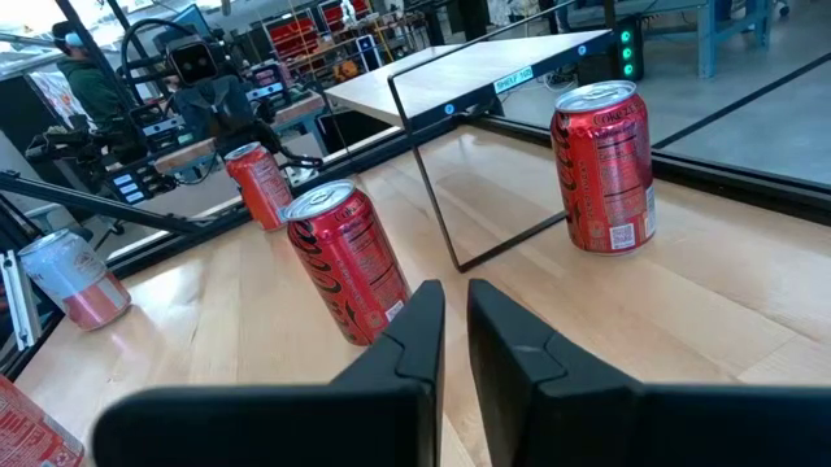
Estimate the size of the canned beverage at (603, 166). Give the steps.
True span ≈ 12.9 cm
Opposite edges: (594, 84), (613, 253)
Span in pixels = √((613 - 594)² + (253 - 84)²) = 170 px
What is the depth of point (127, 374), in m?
0.43
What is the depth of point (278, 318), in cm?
41.8
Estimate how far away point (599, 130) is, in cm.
28.1
